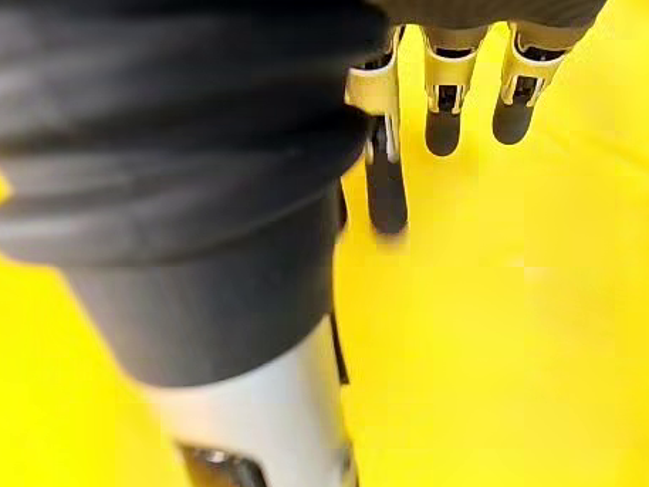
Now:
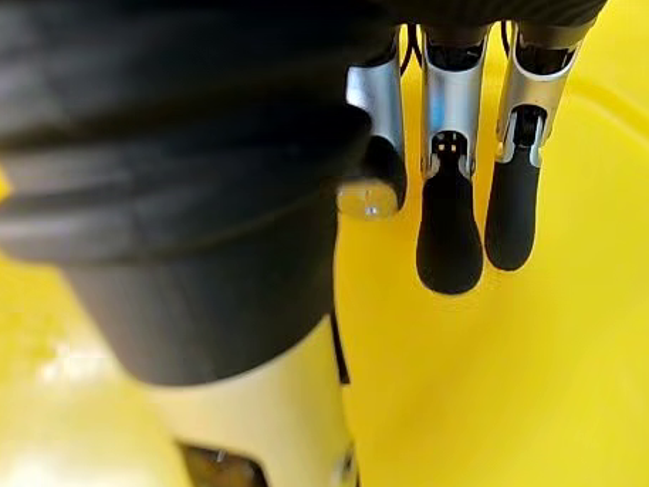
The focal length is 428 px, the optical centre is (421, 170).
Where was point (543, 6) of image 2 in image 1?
on the gripper
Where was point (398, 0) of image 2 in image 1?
on the gripper
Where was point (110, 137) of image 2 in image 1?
on the gripper
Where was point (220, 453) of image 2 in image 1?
on the gripper
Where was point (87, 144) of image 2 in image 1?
on the gripper
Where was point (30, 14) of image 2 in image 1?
on the gripper
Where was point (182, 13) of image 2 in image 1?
on the gripper
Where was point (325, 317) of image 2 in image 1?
on the gripper
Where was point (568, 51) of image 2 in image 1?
on the gripper
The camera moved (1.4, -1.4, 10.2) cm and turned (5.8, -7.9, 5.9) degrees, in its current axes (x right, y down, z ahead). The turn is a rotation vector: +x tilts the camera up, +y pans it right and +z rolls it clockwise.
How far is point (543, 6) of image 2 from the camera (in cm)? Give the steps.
Same point in image 1: it moves with the camera, so can't triangulate
Estimated depth ≈ 8.2 cm
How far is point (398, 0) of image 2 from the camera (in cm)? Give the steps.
Same point in image 1: it moves with the camera, so can't triangulate
Estimated depth ≈ 7.4 cm
